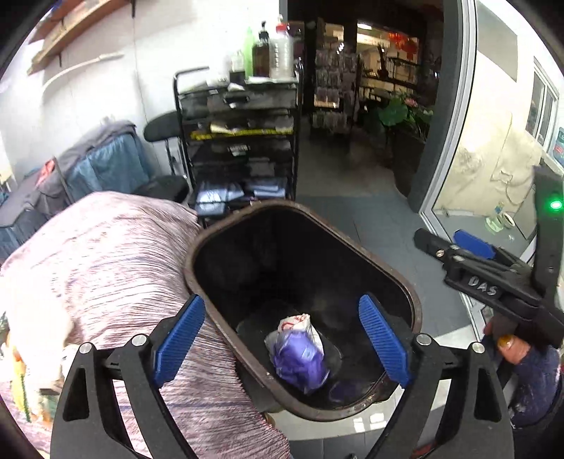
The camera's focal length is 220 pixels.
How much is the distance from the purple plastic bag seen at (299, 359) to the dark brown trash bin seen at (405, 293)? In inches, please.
10.2 inches.

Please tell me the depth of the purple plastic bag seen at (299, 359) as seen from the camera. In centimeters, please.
38.7 centimeters.

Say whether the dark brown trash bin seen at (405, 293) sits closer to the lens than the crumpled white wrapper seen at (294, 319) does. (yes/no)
Yes.

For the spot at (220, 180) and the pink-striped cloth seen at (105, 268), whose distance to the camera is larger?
The spot at (220, 180).

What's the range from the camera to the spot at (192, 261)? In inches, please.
10.5 inches.

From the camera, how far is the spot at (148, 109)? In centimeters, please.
84.2 centimeters.

